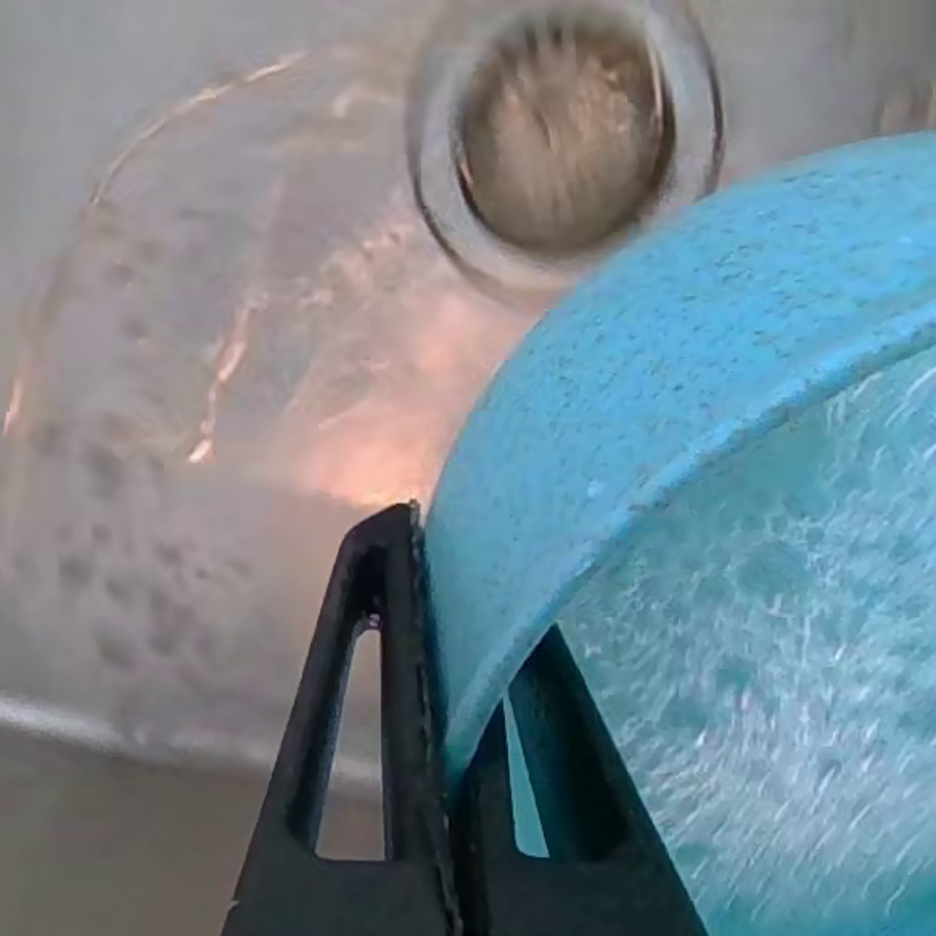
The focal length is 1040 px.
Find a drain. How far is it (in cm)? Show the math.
Pixel: (565, 106)
Opposite edges: (410, 148), (718, 148)
Size in the image = 718 - 410 = 308 px
True size ≈ 11.6 cm
Distance = focal length * true size / size in the image = 1040 * 11.6 / 308 = 39.2 cm
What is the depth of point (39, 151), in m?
0.361
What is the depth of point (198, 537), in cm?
41.5
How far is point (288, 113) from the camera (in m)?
0.365
